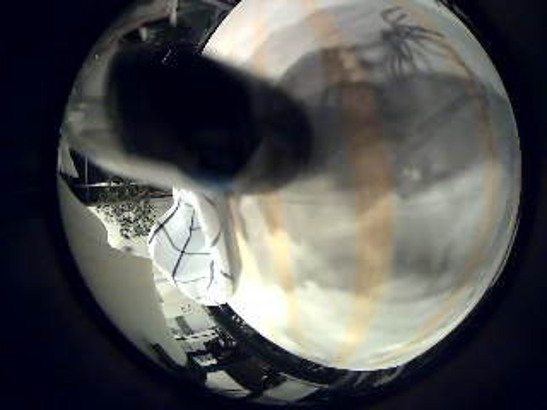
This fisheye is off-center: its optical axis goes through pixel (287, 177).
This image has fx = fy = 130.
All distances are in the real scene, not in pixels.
(1) Between point (313,281) and point (337,272), what's the distance?
Solution: 2.2 cm
(2) Let me know the depth of point (214,221).
A. 18.1 cm
B. 6.6 cm
C. 10.9 cm
Solution: C
(3) Camera distance of point (202,262)?
A. 12.8 cm
B. 7.2 cm
Solution: A
(4) From where the camera stands, is point (221,209) or point (313,281) closer?
A. point (313,281)
B. point (221,209)
Solution: A
(5) So is point (235,231) further from the camera than 30 cm, would you say?
A. Yes
B. No
Solution: B
